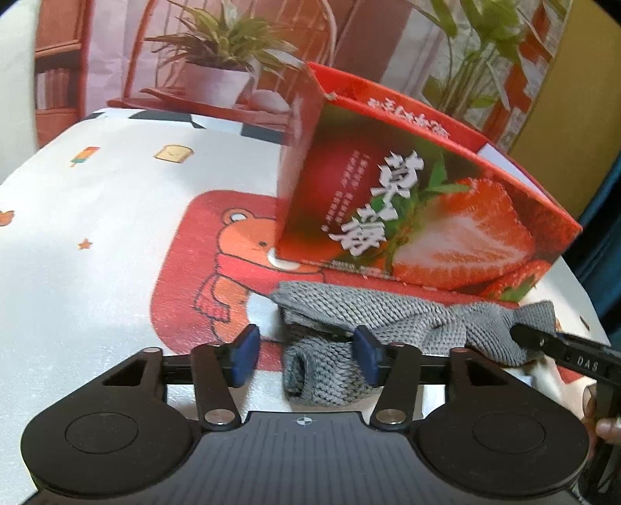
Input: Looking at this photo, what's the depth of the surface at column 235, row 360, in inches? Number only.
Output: 3.7
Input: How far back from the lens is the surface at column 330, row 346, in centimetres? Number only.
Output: 14.0
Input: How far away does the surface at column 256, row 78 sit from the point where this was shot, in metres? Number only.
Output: 0.467
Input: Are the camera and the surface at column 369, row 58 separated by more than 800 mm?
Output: No.
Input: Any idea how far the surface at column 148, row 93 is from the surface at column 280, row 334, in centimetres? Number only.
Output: 57.1
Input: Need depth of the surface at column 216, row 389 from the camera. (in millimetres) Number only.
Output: 70
